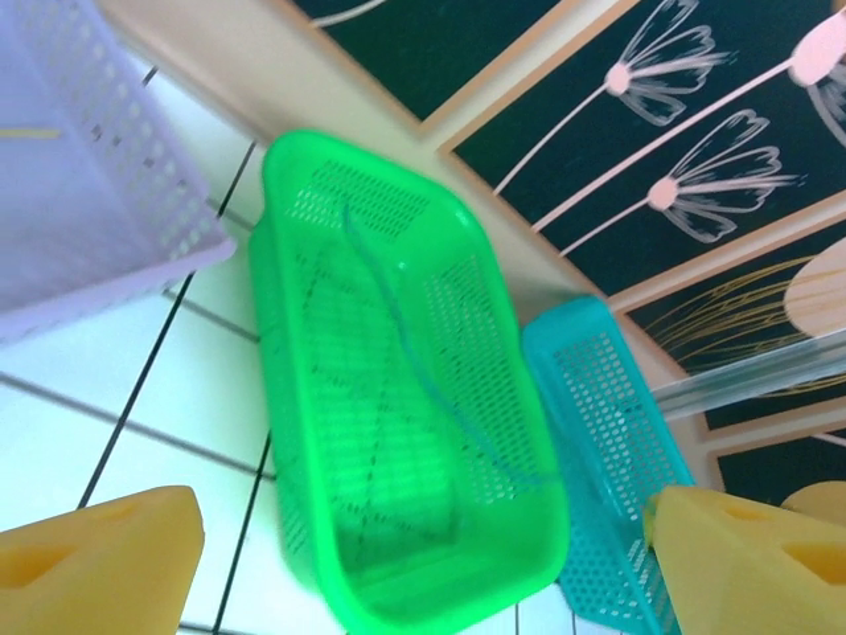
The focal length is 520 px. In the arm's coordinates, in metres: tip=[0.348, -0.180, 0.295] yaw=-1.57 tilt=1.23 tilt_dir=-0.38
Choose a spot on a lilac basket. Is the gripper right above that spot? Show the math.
Lilac basket: pixel (107, 218)
Where the gripper would land: (10, 617)
Offset right in the image ≈ -0.038 m (measured in the arm's xy plane; from this camera angle, the point appears right of the landing spot)
Offset up in the image ≈ 0.242 m
Image right, in the arm's axes = (cos(yaw), sin(yaw)) = (cos(-1.57), sin(-1.57)) = (0.001, -1.000)
Image up, in the arm's axes = (-sin(yaw), cos(yaw)) = (1.000, 0.001)
Move = offset right * image right + offset up * image up = -0.038 * (0.001, -1.000) + 0.242 * (1.000, 0.001) = (0.242, 0.038) m
Target = tip + move = (0.348, -0.180) + (0.242, 0.038) = (0.590, -0.142) m
Distance to move = sqrt(0.242^2 + 0.038^2) = 0.245 m
Lined up (within 0.02 m)? 0.245 >= 0.02, so no
